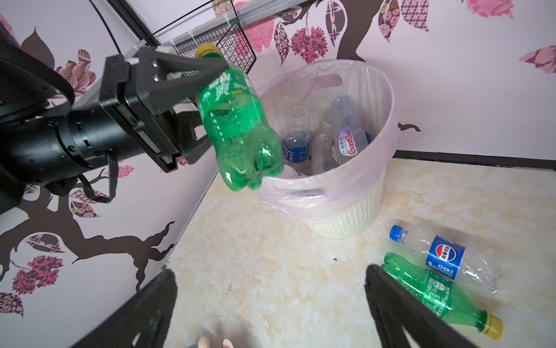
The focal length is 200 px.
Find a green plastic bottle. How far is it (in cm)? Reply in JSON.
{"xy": [246, 141], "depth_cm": 17.6}
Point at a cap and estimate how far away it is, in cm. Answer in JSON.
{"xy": [396, 230], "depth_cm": 41.1}
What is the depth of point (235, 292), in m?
0.520
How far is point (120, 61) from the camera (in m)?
0.172
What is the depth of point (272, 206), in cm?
34.4
